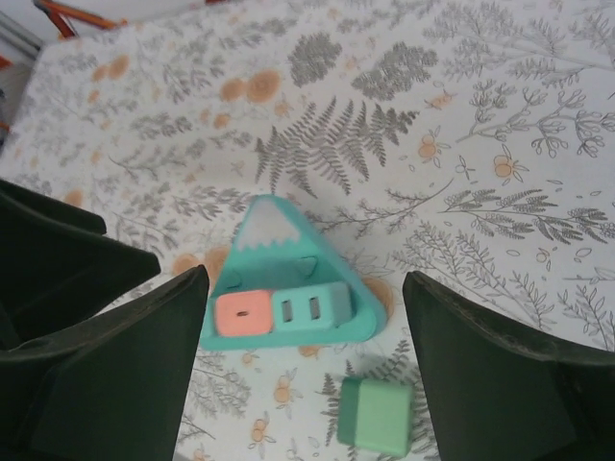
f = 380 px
the spot at (x=36, y=195) vs the spot at (x=113, y=173) closest ... the spot at (x=36, y=195)
the teal plug at (x=312, y=309) vs the spot at (x=12, y=294) closest ... the spot at (x=12, y=294)
the salmon plug at (x=242, y=313) vs the spot at (x=366, y=277) closest ... the salmon plug at (x=242, y=313)
the spot at (x=182, y=155) vs the spot at (x=224, y=383) closest ... the spot at (x=224, y=383)
Distance (the teal plug at (x=312, y=309), the spot at (x=224, y=383)) ... 0.15 metres
the spot at (x=76, y=315) depth (from camera) ... 0.19 metres
real distance the spot at (x=36, y=195) to the salmon plug at (x=242, y=313) ... 0.15 metres
